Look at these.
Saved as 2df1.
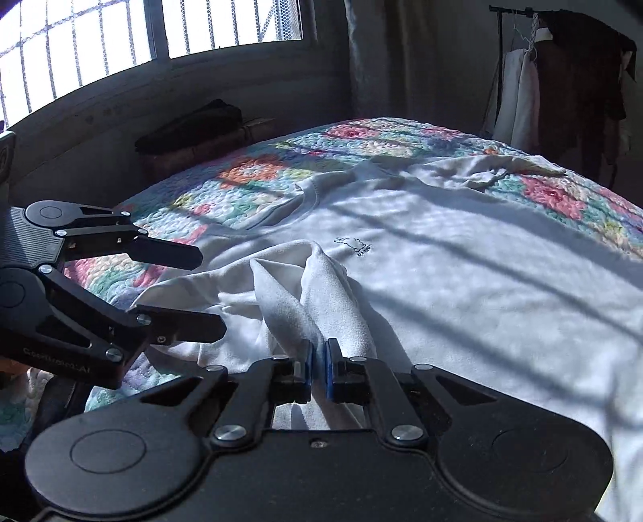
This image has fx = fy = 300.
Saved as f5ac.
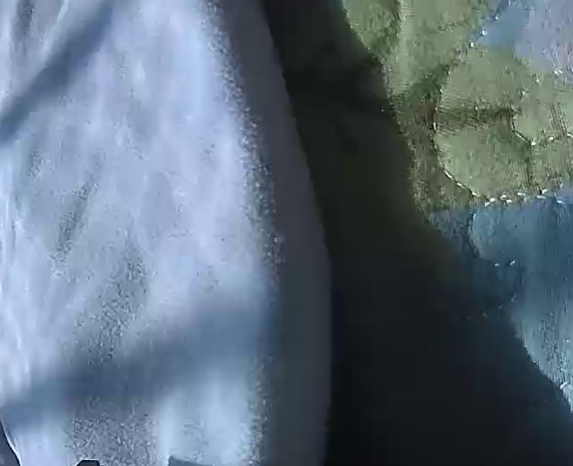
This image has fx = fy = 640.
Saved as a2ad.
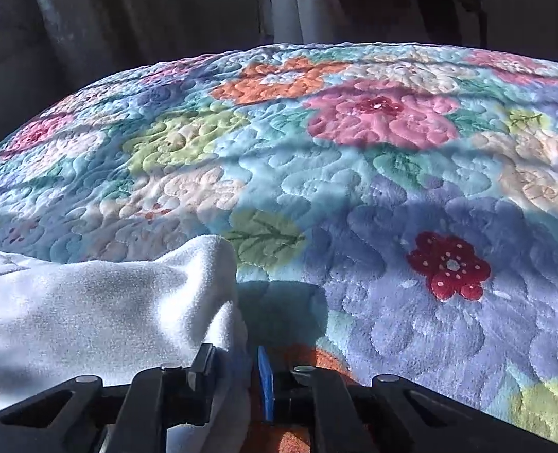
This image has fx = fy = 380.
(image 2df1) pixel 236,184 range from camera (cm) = 56.6
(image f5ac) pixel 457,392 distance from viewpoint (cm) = 10.9
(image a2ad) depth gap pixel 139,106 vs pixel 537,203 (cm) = 28.6
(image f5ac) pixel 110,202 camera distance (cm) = 18.7
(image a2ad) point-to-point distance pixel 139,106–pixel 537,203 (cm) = 49.6
